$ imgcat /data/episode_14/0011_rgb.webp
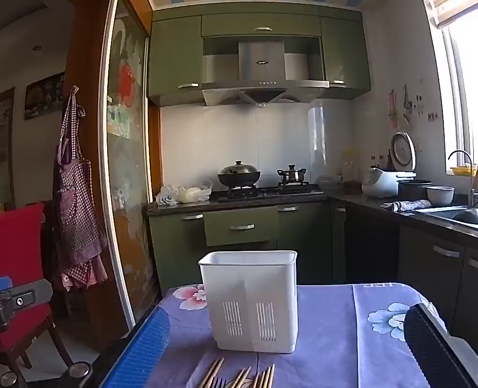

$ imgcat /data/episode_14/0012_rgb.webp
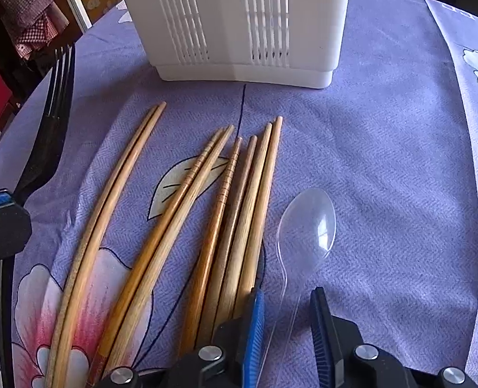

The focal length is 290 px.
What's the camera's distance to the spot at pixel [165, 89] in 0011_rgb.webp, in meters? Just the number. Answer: 2.02
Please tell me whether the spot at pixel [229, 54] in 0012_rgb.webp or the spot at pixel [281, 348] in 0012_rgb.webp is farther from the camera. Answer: spot at pixel [229, 54] in 0012_rgb.webp
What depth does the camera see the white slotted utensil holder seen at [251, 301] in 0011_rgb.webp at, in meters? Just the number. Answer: 0.40
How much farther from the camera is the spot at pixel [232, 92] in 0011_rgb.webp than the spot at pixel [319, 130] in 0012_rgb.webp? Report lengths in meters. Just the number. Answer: 1.88
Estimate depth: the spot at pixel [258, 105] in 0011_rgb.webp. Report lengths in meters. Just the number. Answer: 2.26
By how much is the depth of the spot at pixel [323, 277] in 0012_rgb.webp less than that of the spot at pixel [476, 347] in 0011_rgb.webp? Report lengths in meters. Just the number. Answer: 0.42
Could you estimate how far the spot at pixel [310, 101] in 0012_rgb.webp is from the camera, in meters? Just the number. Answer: 0.18
